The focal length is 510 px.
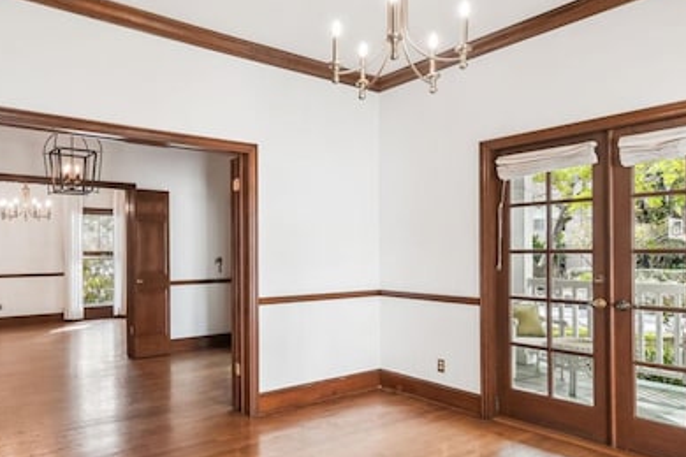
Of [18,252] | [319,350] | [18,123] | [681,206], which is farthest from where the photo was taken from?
[18,252]

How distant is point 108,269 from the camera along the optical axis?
10.4 metres

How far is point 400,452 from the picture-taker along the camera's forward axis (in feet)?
11.3

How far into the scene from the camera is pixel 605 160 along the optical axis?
3.76 m

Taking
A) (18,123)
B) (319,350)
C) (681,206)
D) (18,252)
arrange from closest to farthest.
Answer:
1. (18,123)
2. (681,206)
3. (319,350)
4. (18,252)

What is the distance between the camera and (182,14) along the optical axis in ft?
11.6

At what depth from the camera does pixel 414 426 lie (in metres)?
3.97

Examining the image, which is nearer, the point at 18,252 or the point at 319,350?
the point at 319,350

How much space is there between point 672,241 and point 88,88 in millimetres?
3873

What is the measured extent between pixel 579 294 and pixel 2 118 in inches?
158

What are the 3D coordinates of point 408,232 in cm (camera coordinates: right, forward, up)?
(58, 488, -5)

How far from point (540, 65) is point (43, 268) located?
9.30m

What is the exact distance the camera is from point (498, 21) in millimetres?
4006

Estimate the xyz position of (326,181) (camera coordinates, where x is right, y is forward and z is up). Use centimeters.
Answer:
(-18, 474, 42)

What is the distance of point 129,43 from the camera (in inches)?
136

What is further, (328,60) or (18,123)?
(328,60)

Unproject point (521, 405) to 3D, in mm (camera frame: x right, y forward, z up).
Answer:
(1342, 4124, -1370)

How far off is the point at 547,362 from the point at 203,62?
3.46 m

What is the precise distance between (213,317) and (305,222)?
3.32m

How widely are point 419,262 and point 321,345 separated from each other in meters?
1.17

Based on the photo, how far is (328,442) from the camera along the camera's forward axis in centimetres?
357

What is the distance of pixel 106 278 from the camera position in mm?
10344

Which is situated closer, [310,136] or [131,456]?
[131,456]
